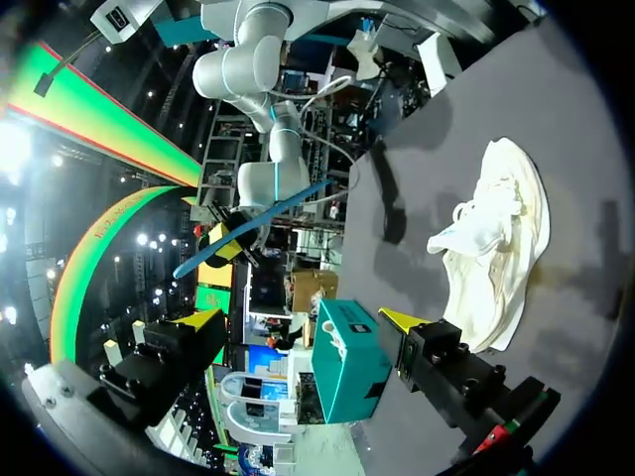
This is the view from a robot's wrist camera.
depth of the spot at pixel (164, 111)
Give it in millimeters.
3568 millimeters
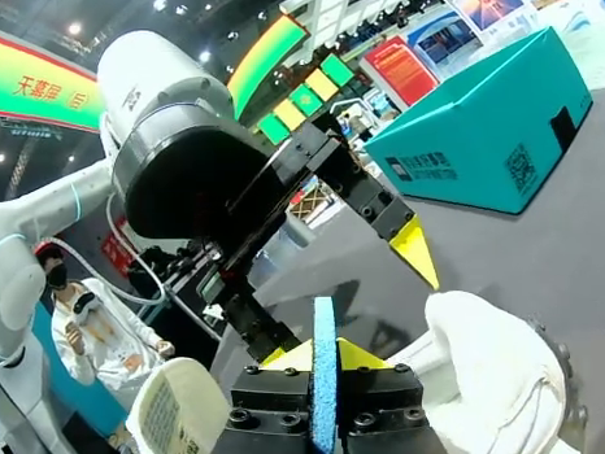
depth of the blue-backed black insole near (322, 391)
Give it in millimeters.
73 millimeters
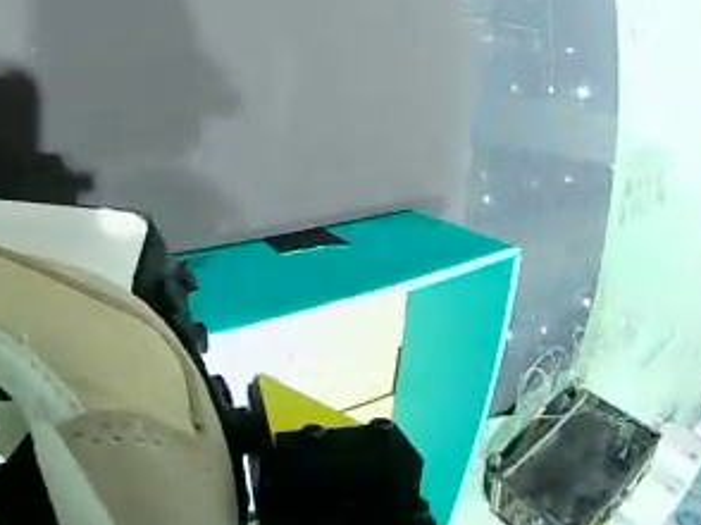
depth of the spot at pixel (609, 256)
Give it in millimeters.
2446 millimeters
